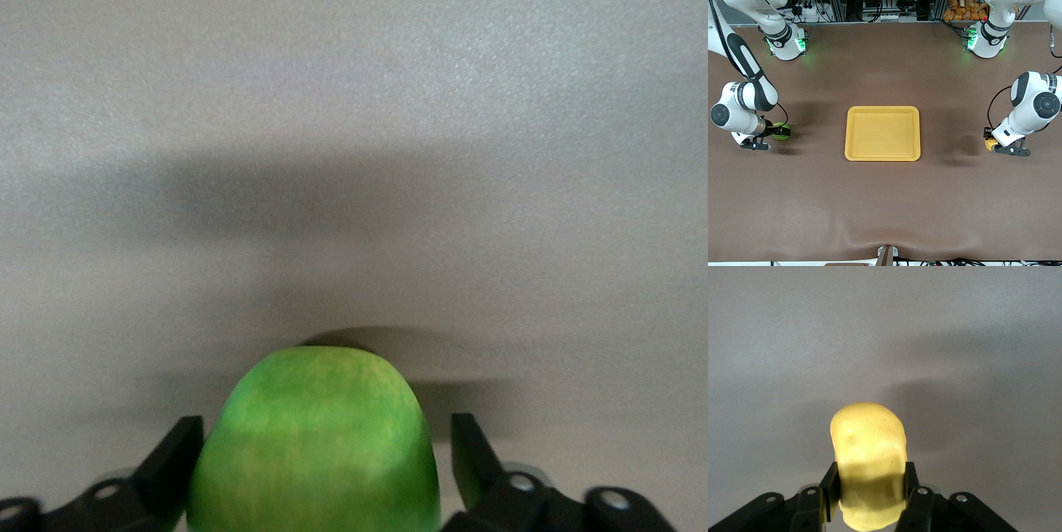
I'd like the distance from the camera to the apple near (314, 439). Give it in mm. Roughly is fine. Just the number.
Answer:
110
